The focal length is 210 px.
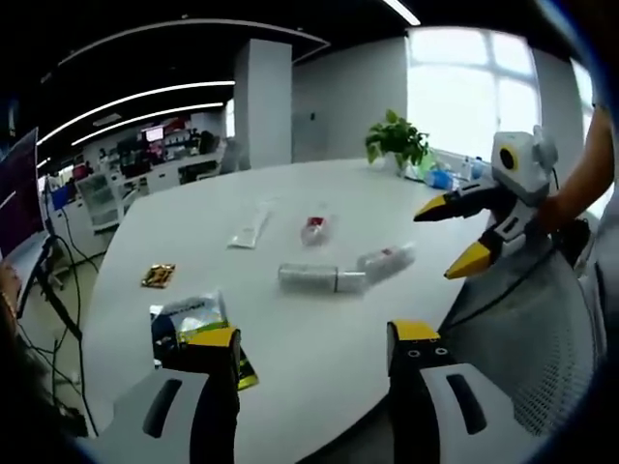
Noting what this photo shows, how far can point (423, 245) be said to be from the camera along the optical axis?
15.34 inches

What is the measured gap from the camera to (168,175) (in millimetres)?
1788

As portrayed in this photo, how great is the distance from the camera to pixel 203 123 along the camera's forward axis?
173.05 inches

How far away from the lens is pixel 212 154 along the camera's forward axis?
2866 mm

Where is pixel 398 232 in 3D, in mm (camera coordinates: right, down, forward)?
(196, 1, 440)

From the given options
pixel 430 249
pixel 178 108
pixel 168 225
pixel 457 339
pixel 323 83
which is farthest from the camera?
pixel 178 108

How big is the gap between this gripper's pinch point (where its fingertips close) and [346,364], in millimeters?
108

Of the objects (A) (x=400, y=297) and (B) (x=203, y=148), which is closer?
(A) (x=400, y=297)

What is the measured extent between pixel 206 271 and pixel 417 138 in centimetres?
115.6

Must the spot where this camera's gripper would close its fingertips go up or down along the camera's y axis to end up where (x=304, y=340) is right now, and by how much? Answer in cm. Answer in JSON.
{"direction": "down", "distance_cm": 7.1}

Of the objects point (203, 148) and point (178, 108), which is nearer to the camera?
point (203, 148)

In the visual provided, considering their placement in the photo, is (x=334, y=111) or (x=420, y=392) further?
(x=334, y=111)

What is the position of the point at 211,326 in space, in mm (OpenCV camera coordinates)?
(-125, 115, 210)

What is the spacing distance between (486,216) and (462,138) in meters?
1.765

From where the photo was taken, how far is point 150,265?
30.9cm

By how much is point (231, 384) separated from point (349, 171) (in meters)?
1.102

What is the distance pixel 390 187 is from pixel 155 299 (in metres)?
0.865

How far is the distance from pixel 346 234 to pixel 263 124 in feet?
9.103

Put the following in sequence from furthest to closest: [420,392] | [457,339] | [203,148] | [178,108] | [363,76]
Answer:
[178,108] → [203,148] → [363,76] → [457,339] → [420,392]

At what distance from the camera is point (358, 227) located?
46.2 cm

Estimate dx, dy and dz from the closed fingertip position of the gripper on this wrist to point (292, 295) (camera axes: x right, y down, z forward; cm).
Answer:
(-2.6, 3.7, 14.8)

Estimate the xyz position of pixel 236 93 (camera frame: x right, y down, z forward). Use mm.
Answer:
(-1188, -2152, 2489)

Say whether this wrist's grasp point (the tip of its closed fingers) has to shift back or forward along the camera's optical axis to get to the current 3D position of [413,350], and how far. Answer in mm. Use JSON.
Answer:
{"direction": "back", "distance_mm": 48}

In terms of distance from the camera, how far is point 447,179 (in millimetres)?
793

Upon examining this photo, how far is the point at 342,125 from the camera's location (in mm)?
2805

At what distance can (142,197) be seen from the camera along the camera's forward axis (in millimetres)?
768

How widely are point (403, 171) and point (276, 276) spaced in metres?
0.977
